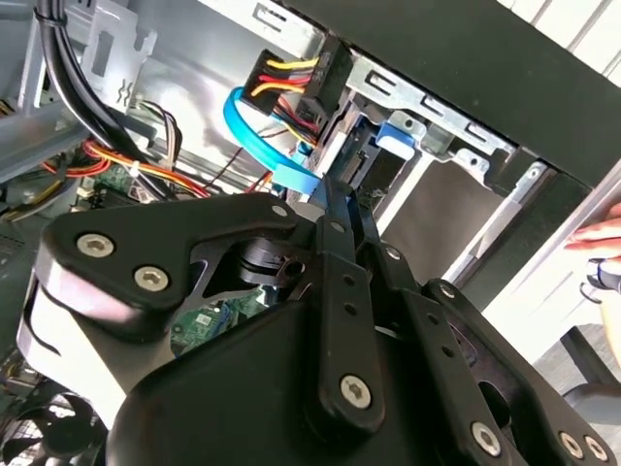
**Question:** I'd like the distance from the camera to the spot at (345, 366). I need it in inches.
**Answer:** 2.7 inches, roughly.

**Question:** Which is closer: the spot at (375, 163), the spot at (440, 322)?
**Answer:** The spot at (440, 322) is nearer.

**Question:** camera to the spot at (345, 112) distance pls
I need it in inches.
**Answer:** Somewhere near 7.5 inches.

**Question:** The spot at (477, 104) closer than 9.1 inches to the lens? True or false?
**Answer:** True

